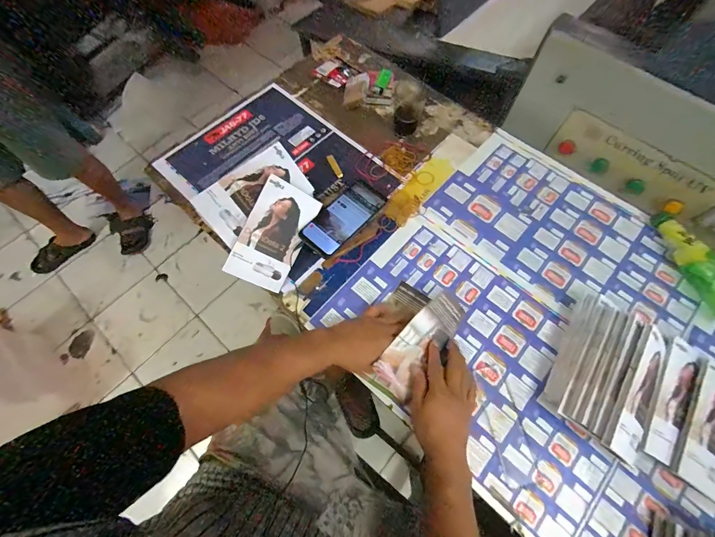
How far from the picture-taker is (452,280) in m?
0.578

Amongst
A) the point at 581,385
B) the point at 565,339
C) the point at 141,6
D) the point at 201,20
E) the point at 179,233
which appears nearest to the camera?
the point at 581,385

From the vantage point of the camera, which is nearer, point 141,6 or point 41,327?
point 41,327

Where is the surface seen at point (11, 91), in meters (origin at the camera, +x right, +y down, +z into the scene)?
(-1.464, -0.746, 1.352)

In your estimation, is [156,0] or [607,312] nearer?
[607,312]

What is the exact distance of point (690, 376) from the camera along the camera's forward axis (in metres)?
0.478

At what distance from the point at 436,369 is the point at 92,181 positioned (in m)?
1.852

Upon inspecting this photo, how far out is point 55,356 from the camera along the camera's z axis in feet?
4.125

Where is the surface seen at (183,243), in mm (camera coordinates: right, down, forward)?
(-776, -113, 1430)

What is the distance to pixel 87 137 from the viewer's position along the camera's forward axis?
166.5 cm

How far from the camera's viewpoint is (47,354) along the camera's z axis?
4.019ft

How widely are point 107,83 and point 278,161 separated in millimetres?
1904

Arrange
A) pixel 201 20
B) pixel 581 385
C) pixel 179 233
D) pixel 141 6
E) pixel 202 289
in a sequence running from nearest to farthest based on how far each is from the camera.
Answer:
pixel 581 385, pixel 202 289, pixel 179 233, pixel 141 6, pixel 201 20

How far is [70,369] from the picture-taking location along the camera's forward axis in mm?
1214

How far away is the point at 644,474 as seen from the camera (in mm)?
462

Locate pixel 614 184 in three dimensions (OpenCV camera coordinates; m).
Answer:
(0.536, -0.175, 0.667)

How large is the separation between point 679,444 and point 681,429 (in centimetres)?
2.2

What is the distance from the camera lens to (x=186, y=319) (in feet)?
4.281

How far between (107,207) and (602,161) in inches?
77.39

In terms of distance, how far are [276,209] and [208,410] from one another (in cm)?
31.7

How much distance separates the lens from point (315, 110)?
736 millimetres

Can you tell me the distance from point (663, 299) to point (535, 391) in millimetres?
295

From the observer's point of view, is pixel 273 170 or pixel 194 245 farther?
pixel 194 245
